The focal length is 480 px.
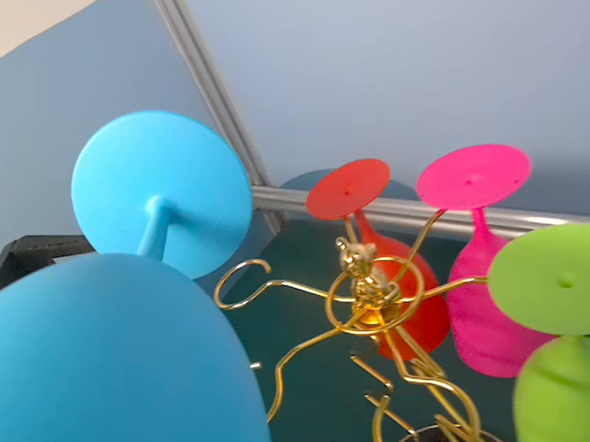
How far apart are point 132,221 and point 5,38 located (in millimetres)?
628

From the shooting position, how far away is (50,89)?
2.344 feet

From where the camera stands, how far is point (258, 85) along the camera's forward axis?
0.845 meters

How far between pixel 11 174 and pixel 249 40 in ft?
1.354

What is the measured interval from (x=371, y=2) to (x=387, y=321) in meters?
0.439

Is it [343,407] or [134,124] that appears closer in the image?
[134,124]

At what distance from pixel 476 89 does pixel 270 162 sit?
0.446 m

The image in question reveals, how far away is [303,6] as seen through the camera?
68.7 centimetres

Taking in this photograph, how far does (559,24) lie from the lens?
51.3 cm

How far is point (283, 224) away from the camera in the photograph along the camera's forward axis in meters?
1.004

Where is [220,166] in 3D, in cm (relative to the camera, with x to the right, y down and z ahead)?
(-3.0, -2.0, 19.2)

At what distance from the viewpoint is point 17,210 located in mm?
694

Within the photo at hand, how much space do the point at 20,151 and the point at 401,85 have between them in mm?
553

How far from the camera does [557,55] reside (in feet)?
1.743

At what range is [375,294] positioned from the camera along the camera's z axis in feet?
1.033

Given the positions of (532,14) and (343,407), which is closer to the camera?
(532,14)

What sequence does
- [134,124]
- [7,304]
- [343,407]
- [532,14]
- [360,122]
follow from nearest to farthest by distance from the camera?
[7,304], [134,124], [532,14], [343,407], [360,122]

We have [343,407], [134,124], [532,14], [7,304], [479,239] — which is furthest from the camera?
[343,407]

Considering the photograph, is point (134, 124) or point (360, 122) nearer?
point (134, 124)

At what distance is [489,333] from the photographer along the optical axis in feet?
1.311

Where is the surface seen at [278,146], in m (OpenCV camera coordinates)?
(-0.034, -0.130, 0.917)

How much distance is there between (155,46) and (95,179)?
0.712m

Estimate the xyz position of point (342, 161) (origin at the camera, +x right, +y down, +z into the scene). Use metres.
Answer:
(0.077, -0.093, 0.836)
